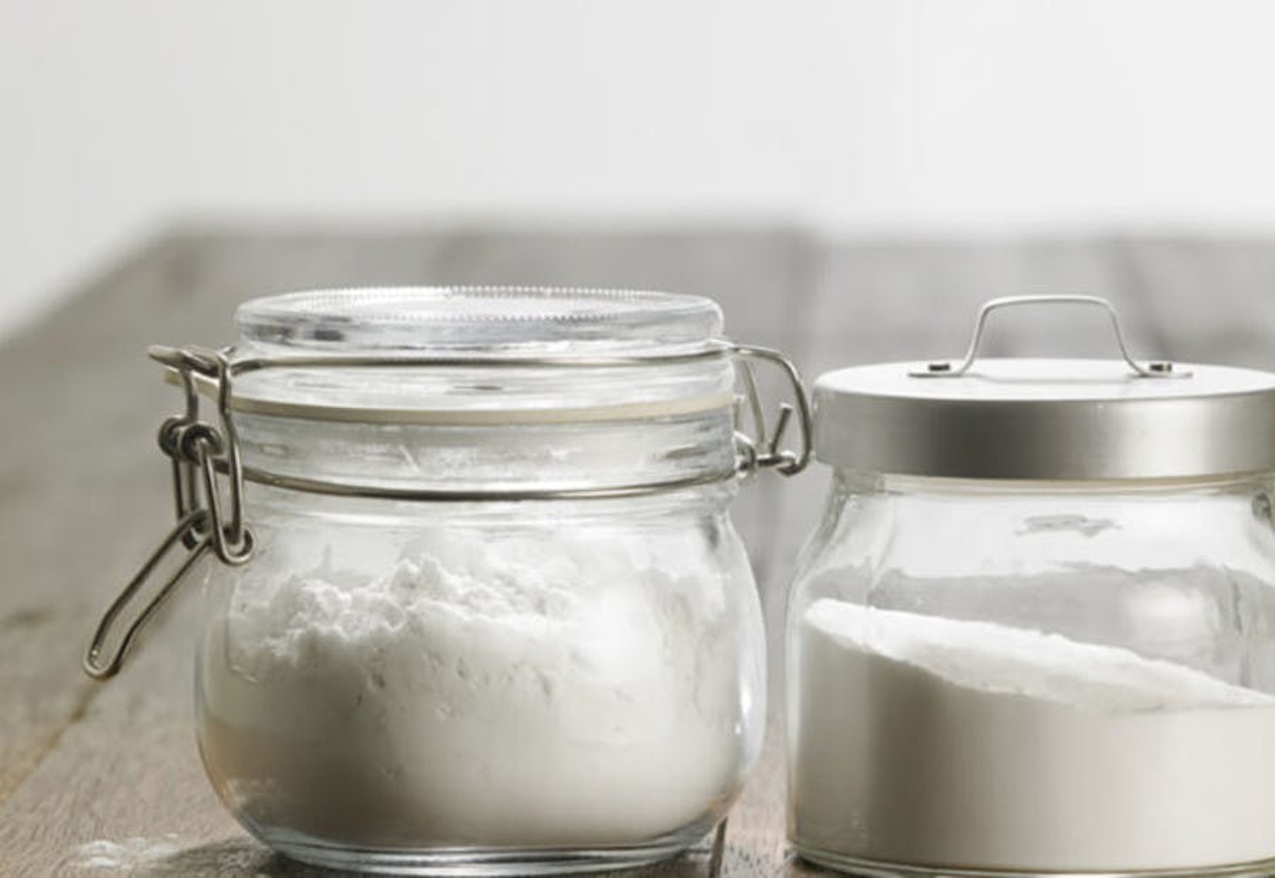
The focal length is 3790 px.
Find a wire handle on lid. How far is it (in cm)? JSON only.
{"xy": [1016, 300], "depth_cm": 65.6}
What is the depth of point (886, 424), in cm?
65.1
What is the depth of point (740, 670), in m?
0.67
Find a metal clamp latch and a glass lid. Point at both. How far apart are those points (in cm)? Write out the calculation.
Metal clamp latch: at (225, 466), depth: about 67.5 cm
Glass lid: at (482, 356), depth: about 64.4 cm
Difference in the image plane: about 5.1 cm
Depth difference = 67.5 - 64.4 = 3.1 cm
Distance = sqrt(difference in the image plane^2 + depth difference^2) = sqrt(5.1^2 + 3.1^2) = 6.0 cm
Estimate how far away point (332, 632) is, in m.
0.64
